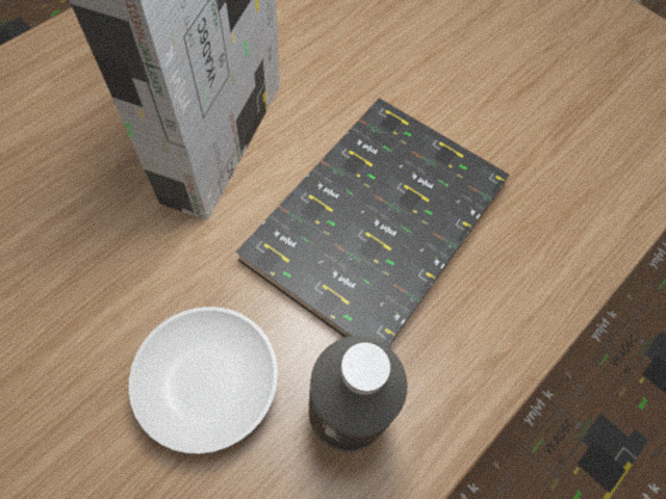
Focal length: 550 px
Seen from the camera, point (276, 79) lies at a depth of 62 cm.
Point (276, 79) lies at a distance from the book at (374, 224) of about 21 cm.
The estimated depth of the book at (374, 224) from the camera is 54 cm.
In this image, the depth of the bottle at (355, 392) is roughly 35 cm.
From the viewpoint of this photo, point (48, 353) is 49 cm away.
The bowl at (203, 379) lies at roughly 48 cm from the camera.
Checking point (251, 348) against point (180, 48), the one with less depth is point (180, 48).
